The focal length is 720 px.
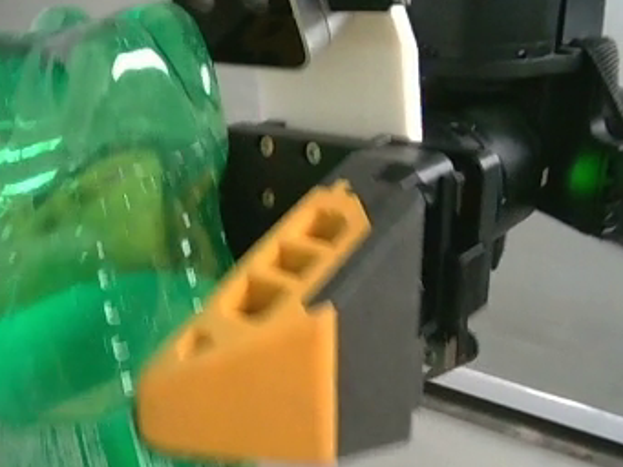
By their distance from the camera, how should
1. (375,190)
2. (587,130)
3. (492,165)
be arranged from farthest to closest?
1. (587,130)
2. (492,165)
3. (375,190)

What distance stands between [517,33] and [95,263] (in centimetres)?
16.5

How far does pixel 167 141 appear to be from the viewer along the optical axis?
0.144 m

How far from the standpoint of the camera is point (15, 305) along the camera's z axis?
12.5 centimetres

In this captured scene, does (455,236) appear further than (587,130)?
No

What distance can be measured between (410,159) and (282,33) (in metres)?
0.045

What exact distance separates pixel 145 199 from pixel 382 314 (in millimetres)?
52

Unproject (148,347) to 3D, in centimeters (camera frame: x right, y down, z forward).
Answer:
(-3.1, 2.1, 13.2)

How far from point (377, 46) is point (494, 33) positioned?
0.068 metres

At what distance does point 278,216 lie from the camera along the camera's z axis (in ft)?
0.655

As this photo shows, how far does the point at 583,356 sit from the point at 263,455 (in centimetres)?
74.1

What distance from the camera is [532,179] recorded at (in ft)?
0.870

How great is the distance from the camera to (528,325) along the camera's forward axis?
2.647 feet

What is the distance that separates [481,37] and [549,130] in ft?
0.182

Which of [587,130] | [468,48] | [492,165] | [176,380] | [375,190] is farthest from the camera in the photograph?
[587,130]

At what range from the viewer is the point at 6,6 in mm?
831

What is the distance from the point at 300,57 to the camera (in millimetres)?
180

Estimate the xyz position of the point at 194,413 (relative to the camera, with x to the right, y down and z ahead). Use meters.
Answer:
(-0.022, 0.033, 0.130)

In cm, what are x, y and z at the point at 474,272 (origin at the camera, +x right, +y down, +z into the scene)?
(4.0, 1.0, 18.3)

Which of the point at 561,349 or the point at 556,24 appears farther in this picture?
the point at 561,349

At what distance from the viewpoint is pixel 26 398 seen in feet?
0.412

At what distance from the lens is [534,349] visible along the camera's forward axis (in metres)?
0.812
